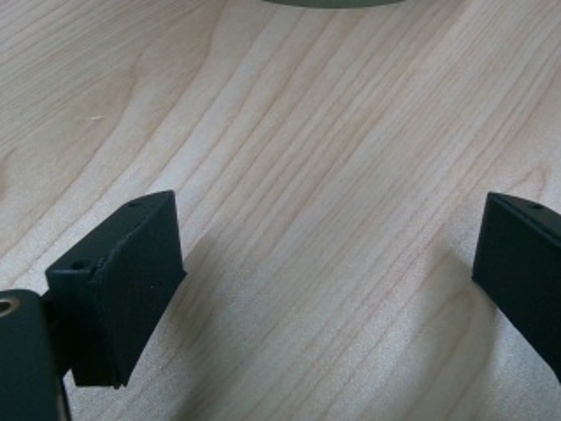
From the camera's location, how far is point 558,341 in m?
0.066

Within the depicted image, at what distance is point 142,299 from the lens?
7.5 centimetres

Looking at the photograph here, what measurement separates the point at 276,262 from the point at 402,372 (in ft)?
0.137

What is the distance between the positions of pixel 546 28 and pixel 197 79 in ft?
0.434

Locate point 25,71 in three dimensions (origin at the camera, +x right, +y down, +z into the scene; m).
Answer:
(-0.090, -0.049, 0.138)

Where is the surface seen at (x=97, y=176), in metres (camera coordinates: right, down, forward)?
(-0.055, -0.010, 0.117)

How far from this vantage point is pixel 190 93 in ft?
0.428

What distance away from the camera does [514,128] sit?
120mm

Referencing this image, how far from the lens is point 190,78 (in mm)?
134

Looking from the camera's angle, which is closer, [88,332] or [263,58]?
[88,332]

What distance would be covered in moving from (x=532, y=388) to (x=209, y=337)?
0.257 ft

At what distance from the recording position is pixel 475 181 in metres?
0.112

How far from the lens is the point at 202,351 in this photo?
0.094 metres

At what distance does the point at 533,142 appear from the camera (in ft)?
0.384

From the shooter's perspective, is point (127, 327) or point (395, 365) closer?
point (127, 327)

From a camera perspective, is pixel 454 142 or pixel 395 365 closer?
pixel 395 365

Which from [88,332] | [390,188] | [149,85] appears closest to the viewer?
[88,332]

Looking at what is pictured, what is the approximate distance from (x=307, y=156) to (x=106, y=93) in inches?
2.88

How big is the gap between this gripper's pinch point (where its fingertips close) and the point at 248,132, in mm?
42

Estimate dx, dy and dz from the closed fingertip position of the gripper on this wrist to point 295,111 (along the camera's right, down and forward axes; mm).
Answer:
(-10, -40, 13)

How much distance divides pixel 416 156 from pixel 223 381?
0.275 ft

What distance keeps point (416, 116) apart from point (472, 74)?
0.029 m

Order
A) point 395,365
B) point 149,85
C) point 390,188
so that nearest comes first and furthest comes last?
1. point 395,365
2. point 390,188
3. point 149,85

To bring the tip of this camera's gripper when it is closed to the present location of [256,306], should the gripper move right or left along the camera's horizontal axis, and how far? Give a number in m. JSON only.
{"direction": "left", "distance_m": 0.021}

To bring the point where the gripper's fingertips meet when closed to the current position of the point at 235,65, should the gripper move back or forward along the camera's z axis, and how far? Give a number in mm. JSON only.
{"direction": "forward", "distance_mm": 22}

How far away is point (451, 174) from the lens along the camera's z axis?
0.113 meters

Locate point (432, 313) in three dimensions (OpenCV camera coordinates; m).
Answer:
(0.039, 0.026, 0.096)
